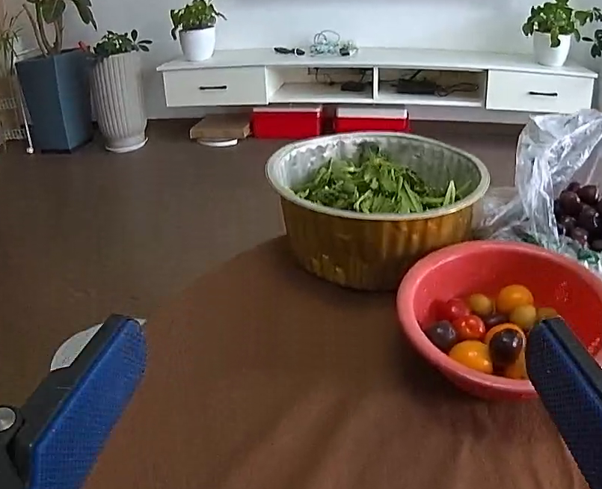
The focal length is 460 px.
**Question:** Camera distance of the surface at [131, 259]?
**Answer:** Roughly 1.45 meters.

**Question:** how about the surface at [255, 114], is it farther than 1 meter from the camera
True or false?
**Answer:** True.

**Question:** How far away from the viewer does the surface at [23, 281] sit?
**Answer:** Roughly 1.36 meters.

